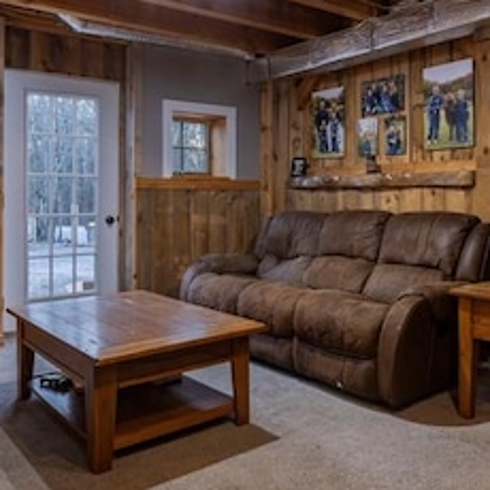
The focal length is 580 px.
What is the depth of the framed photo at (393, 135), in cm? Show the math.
Opposite edges: (395, 114), (395, 157)
True size: about 31.8 cm
Size in pixels = 157 - 114 = 43 px
Depth = focal length * true size / size in pixels = 580 * 31.8 / 43 = 428.9 cm
